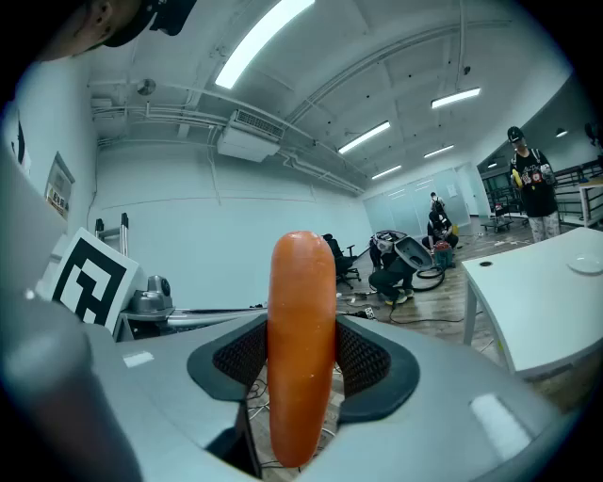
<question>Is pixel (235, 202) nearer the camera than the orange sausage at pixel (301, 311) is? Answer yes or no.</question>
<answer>No</answer>
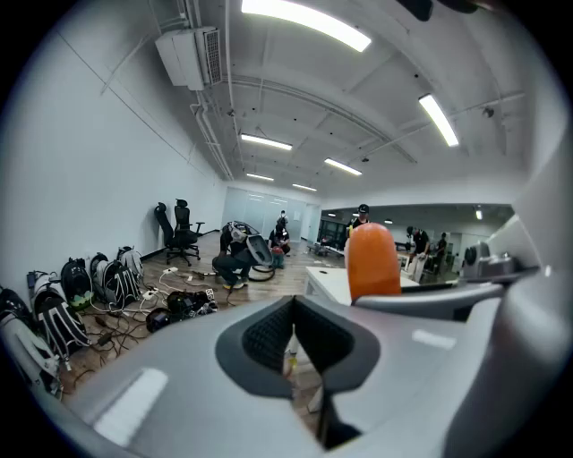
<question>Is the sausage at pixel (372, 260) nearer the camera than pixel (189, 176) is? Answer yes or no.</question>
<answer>Yes</answer>
